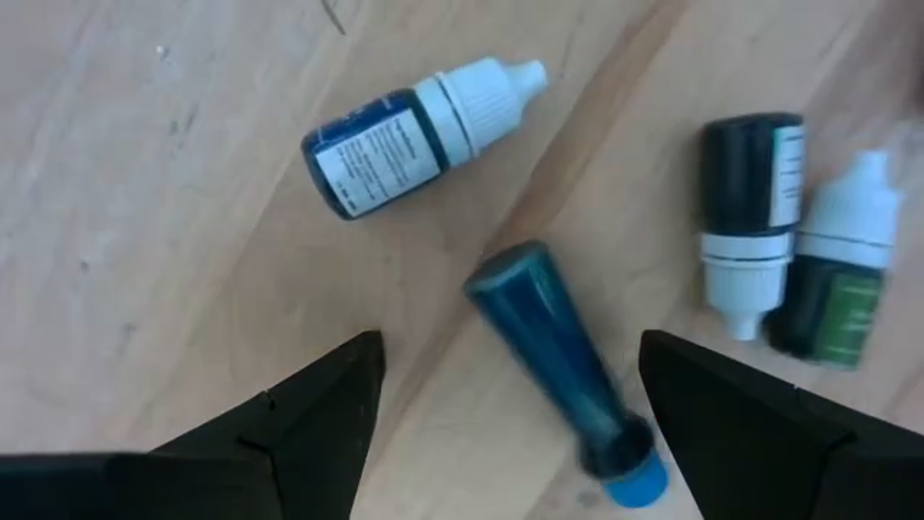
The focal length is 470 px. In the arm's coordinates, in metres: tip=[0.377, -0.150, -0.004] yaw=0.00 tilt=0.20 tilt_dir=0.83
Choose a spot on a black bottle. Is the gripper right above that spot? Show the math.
Black bottle: pixel (751, 202)
Spot straight below the gripper: (509, 345)
Error right in the picture ≈ 0.046 m
Error up in the picture ≈ 0.034 m
Picture right, in the arm's axes = (cos(yaw), sin(yaw)) = (cos(0.00), sin(0.00)) = (1.000, 0.000)
Picture up, in the arm's axes = (-sin(yaw), cos(yaw)) = (0.000, 1.000)
Move = error right * picture right + error up * picture up = 0.046 * (1.000, 0.000) + 0.034 * (0.000, 1.000) = (0.046, 0.034) m
Goal = tip + move = (0.377, -0.150) + (0.046, 0.034) = (0.423, -0.116) m
Distance to move = sqrt(0.046^2 + 0.034^2) = 0.057 m
Lined up (within 0.02 m)? 0.057 >= 0.02, so no
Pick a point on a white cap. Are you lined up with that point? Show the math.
White cap: pixel (482, 106)
Spot straight below the gripper: (509, 345)
Error right in the picture ≈ -0.008 m
Error up in the picture ≈ 0.052 m
Picture right, in the arm's axes = (cos(yaw), sin(yaw)) = (cos(0.00), sin(0.00)) = (1.000, 0.000)
Picture up, in the arm's axes = (-sin(yaw), cos(yaw)) = (0.000, 1.000)
Move = error right * picture right + error up * picture up = -0.008 * (1.000, 0.000) + 0.052 * (0.000, 1.000) = (-0.008, 0.052) m
Goal = tip + move = (0.377, -0.150) + (-0.008, 0.052) = (0.369, -0.098) m
Distance to move = sqrt((-0.008)^2 + 0.052^2) = 0.053 m
Lined up (within 0.02 m)? 0.053 >= 0.02, so no
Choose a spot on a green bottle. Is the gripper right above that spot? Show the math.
Green bottle: pixel (835, 272)
Spot straight below the gripper: (509, 345)
Error right in the picture ≈ 0.068 m
Error up in the picture ≈ 0.019 m
Picture right, in the arm's axes = (cos(yaw), sin(yaw)) = (cos(0.00), sin(0.00)) = (1.000, 0.000)
Picture up, in the arm's axes = (-sin(yaw), cos(yaw)) = (0.000, 1.000)
Move = error right * picture right + error up * picture up = 0.068 * (1.000, 0.000) + 0.019 * (0.000, 1.000) = (0.068, 0.019) m
Goal = tip + move = (0.377, -0.150) + (0.068, 0.019) = (0.445, -0.131) m
Distance to move = sqrt(0.068^2 + 0.019^2) = 0.071 m
Lined up (within 0.02 m)? 0.071 >= 0.02, so no
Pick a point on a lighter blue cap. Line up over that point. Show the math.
Lighter blue cap: pixel (637, 484)
Spot straight below the gripper: (509, 345)
Error right in the picture ≈ 0.028 m
Error up in the picture ≈ -0.031 m
Picture right, in the arm's axes = (cos(yaw), sin(yaw)) = (cos(0.00), sin(0.00)) = (1.000, 0.000)
Picture up, in the arm's axes = (-sin(yaw), cos(yaw)) = (0.000, 1.000)
Move = error right * picture right + error up * picture up = 0.028 * (1.000, 0.000) + (-0.031) * (0.000, 1.000) = (0.028, -0.031) m
Goal = tip + move = (0.377, -0.150) + (0.028, -0.031) = (0.405, -0.181) m
Distance to move = sqrt(0.028^2 + (-0.031)^2) = 0.042 m
Lined up already (within 0.02 m)? 0.042 >= 0.02, so no
